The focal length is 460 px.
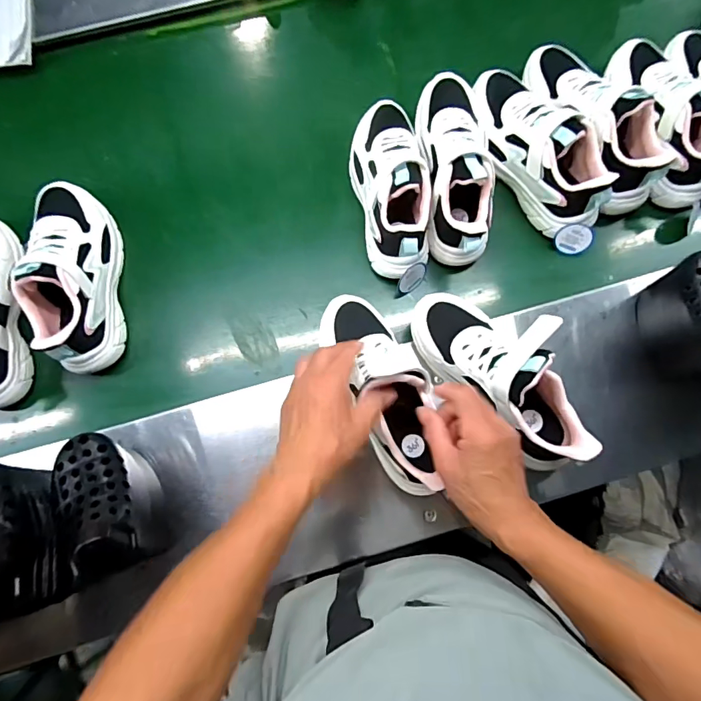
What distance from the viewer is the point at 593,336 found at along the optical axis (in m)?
0.605

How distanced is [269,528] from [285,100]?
59.9cm

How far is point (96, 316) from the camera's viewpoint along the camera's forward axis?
22.19 inches

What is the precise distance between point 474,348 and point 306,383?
0.207 metres

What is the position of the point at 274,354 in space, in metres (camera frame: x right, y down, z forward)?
(-0.101, 0.005, 0.618)

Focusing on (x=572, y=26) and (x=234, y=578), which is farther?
(x=572, y=26)

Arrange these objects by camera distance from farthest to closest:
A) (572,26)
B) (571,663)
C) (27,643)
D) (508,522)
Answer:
(572,26), (27,643), (508,522), (571,663)

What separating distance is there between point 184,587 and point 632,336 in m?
0.577

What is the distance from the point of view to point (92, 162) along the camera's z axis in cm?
64.0

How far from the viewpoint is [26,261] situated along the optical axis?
0.522 metres

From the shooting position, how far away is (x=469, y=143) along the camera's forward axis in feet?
1.840

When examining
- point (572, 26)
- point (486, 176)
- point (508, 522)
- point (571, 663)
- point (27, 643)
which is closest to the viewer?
point (571, 663)

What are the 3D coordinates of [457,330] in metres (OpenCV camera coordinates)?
(0.127, -0.024, 0.549)

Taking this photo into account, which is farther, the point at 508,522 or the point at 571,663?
the point at 508,522

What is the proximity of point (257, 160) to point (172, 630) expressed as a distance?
1.880 ft

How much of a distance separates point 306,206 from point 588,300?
399 millimetres

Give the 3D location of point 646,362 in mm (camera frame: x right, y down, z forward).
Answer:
(375, 15, 589)

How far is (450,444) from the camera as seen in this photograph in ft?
1.404

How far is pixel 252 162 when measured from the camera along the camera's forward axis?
0.655 meters

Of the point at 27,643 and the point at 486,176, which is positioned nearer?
the point at 486,176

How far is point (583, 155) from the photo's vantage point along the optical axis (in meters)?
0.603

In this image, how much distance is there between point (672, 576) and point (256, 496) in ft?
4.074

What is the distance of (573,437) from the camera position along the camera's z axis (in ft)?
1.636
